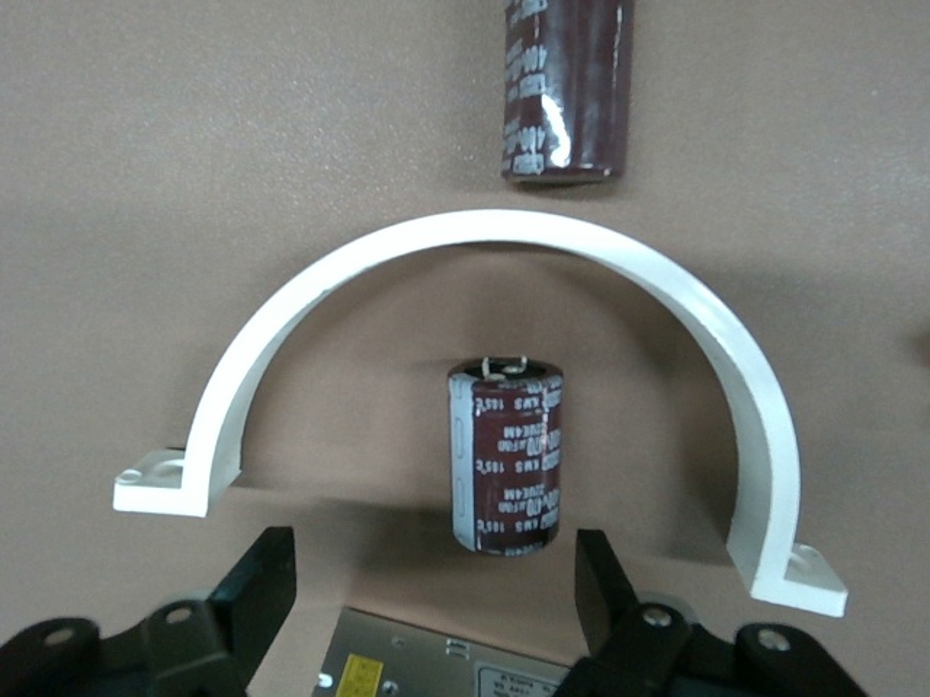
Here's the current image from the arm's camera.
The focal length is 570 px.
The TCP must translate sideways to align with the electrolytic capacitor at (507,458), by 0.020 meters right.
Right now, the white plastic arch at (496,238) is 0.097 meters from the gripper tips.
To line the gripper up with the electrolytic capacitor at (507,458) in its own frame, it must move 0.039 meters up.
